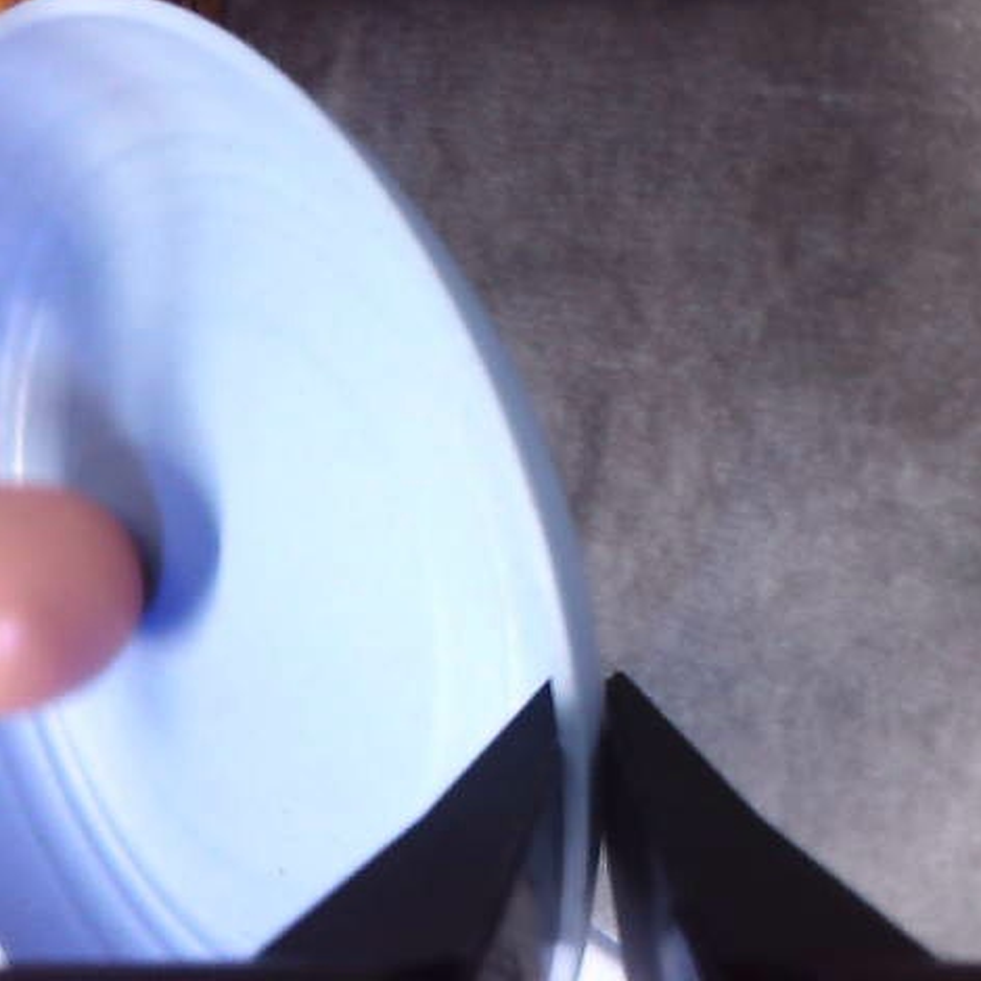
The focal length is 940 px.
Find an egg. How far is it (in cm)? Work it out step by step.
Pixel: (19, 578)
Opposite edges: (20, 486), (20, 710)
Size in pixels = 710 − 486 = 224 px
True size ≈ 4.1 cm
Distance = focal length × true size / size in pixels = 940 × 4.1 / 224 = 17.2 cm
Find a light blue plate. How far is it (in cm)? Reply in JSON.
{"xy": [178, 310], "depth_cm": 16.3}
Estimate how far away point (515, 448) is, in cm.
9.3
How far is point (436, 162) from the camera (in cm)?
23.5
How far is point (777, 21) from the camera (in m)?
0.18
